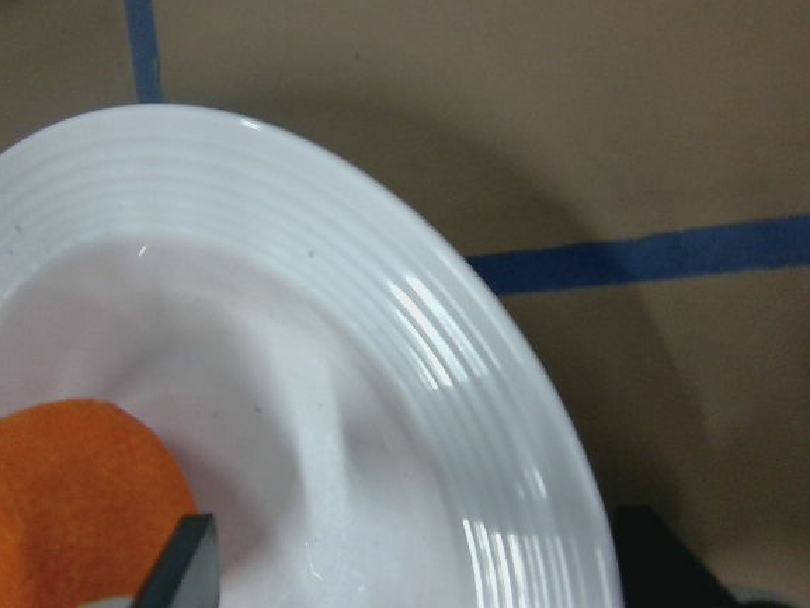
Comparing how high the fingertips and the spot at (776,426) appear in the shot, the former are lower.
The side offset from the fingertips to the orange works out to 8.1 centimeters left.
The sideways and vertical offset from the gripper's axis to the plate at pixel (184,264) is 5.7 centimeters left and 6.3 centimeters up.
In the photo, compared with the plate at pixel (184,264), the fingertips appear lower.
